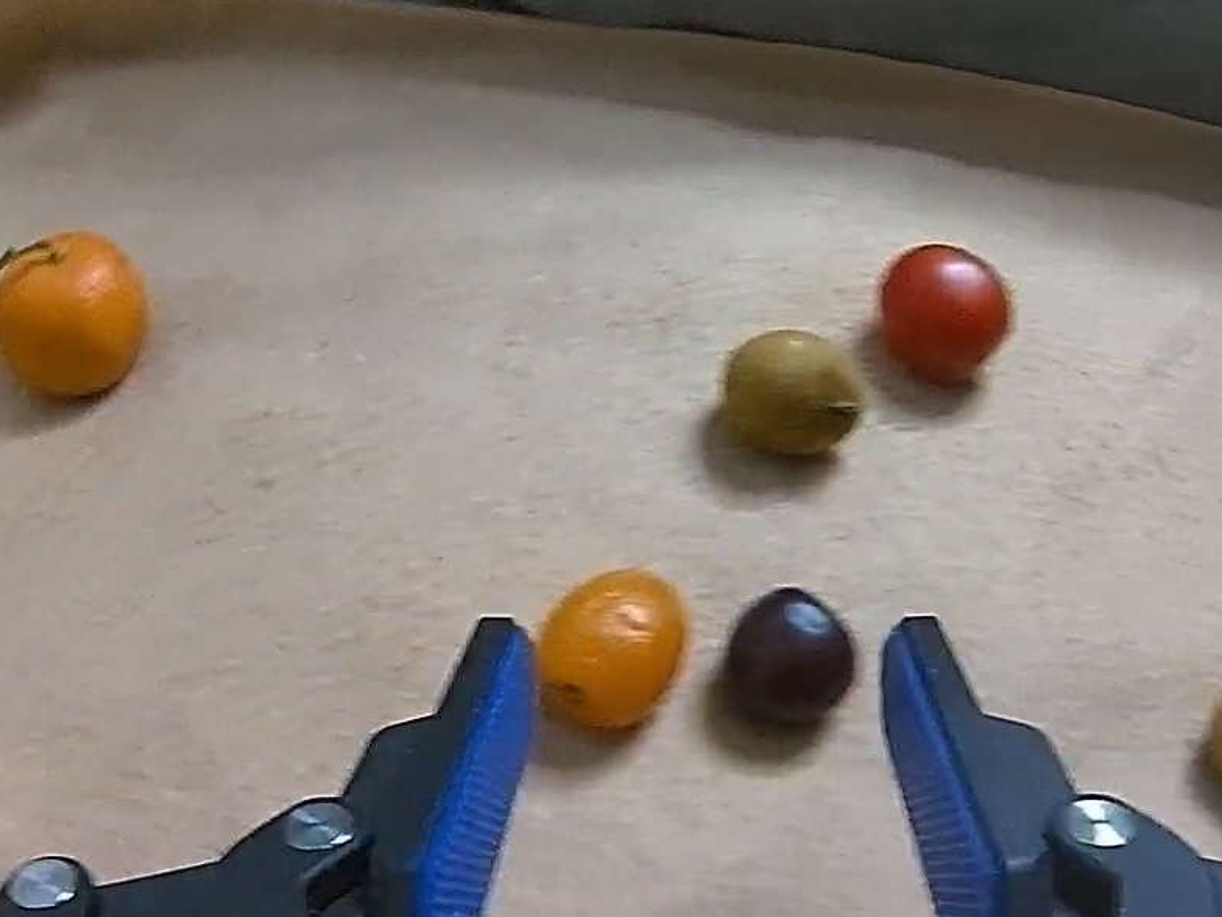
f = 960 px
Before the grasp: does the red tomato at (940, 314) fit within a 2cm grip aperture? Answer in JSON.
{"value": false}
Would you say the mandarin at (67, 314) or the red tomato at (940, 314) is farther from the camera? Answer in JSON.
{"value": "red tomato"}
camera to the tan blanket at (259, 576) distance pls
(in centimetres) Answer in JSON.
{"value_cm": 15.9}
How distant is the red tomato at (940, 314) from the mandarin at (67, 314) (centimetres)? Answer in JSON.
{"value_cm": 19.2}
